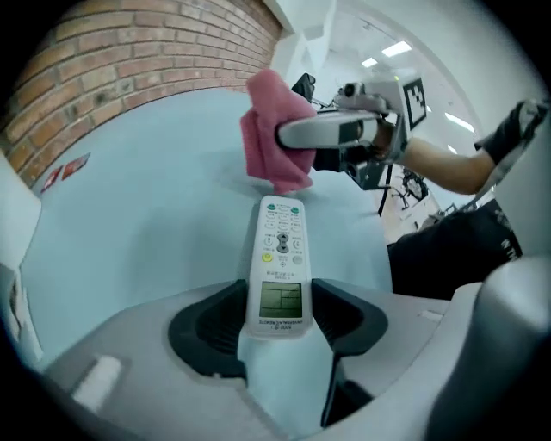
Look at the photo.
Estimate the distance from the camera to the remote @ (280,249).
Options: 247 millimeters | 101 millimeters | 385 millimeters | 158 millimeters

101 millimeters

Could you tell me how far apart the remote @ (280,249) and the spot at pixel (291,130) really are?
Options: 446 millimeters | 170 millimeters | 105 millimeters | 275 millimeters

105 millimeters

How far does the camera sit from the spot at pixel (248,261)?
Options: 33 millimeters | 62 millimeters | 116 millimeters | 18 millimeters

116 millimeters

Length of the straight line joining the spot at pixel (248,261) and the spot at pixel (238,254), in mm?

11 millimeters

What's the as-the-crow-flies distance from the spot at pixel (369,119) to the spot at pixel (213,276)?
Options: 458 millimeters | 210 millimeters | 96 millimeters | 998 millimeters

210 millimeters

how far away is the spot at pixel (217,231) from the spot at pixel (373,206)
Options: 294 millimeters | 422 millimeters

294 millimeters

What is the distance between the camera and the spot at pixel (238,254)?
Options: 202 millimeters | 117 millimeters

117 millimeters

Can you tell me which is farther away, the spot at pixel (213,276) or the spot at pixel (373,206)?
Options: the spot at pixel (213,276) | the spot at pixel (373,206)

the spot at pixel (373,206)

